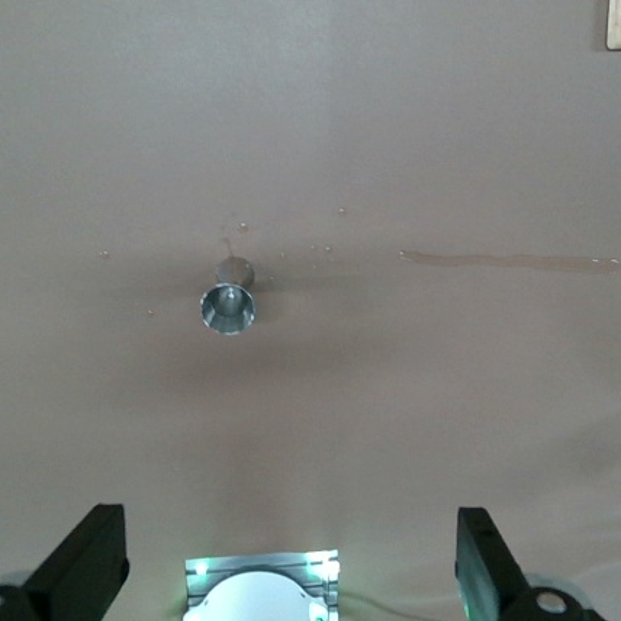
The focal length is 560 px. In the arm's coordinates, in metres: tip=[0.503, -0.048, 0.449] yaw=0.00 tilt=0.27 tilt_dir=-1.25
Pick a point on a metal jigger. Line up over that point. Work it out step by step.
Metal jigger: pixel (227, 303)
Spot straight below the gripper: (281, 217)
Error right in the image ≈ -0.054 m
Error up in the image ≈ -0.059 m
Image right, in the arm's axes = (cos(yaw), sin(yaw)) = (cos(0.00), sin(0.00)) = (1.000, 0.000)
Image up, in the arm's axes = (-sin(yaw), cos(yaw)) = (0.000, 1.000)
Move = error right × image right + error up × image up = -0.054 × (1.000, 0.000) + (-0.059) × (0.000, 1.000) = (-0.054, -0.059) m
New position = tip + move = (0.503, -0.048) + (-0.054, -0.059) = (0.449, -0.107) m
Distance to move = √((-0.054)² + (-0.059)²) = 0.080 m
Already lined up (within 0.02 m)? 0.080 ≥ 0.02, so no
